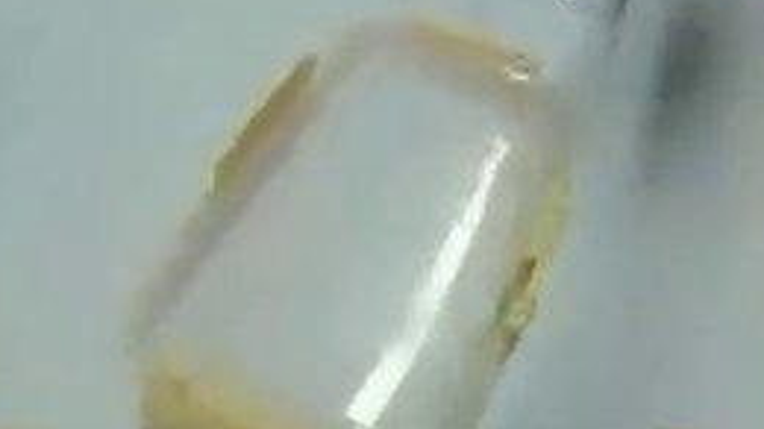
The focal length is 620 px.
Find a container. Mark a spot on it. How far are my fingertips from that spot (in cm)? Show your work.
Where the fingertips would meet: pixel (360, 395), depth ~ 12.4 cm
Container: pixel (333, 318), depth ~ 18.6 cm
Ahead = object depth - fingertip depth = 18.6 - 12.4 = 6.2 cm
Right of the fingertips ~ -0.9 cm
Down from the fingertips ~ -0.1 cm
Distance = sqrt(ahead**2 + right**2 + down**2) = sqrt(6.2**2 + (-0.9)**2 + (-0.1)**2) = 6.3 cm
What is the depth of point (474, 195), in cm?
22.1
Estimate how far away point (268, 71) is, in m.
0.256
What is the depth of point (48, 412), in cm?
15.5
